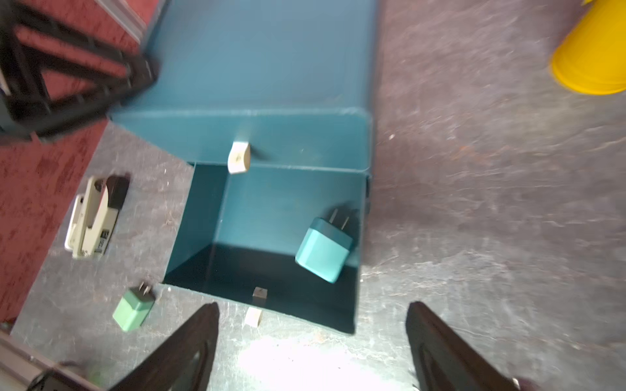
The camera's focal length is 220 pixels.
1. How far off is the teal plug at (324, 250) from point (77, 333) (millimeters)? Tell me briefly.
Straight line: 484 millimeters.
